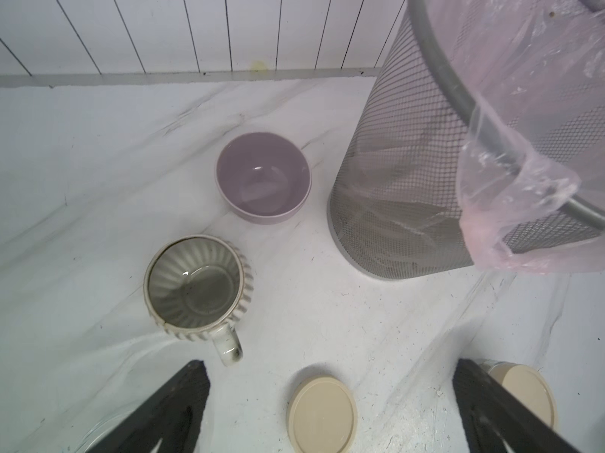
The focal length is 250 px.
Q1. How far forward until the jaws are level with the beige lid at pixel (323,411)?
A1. 10.6 centimeters from the fingertips.

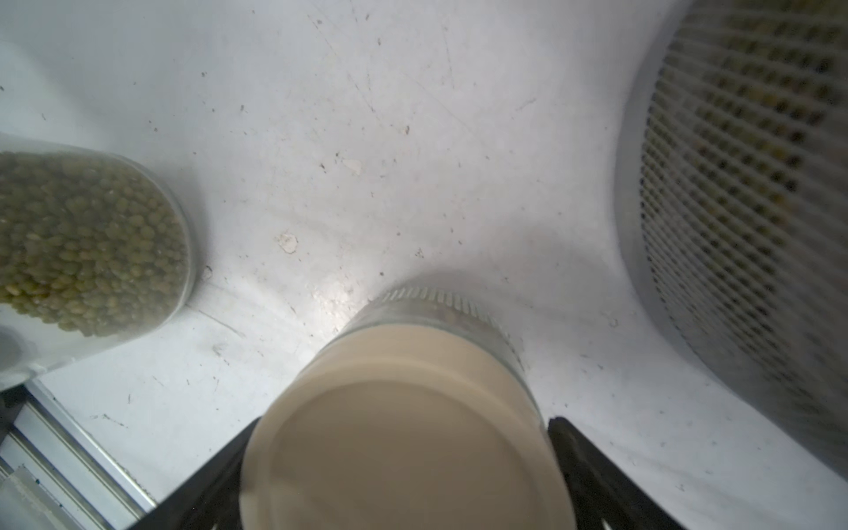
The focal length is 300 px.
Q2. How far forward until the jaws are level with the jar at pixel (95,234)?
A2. 4.0 centimeters from the fingertips.

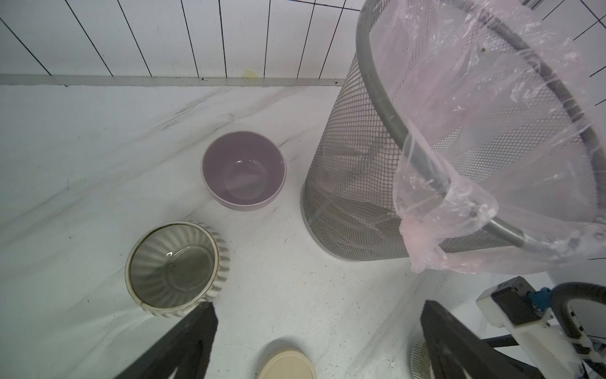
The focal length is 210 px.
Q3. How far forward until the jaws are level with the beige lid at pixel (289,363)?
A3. 8.6 centimeters from the fingertips.

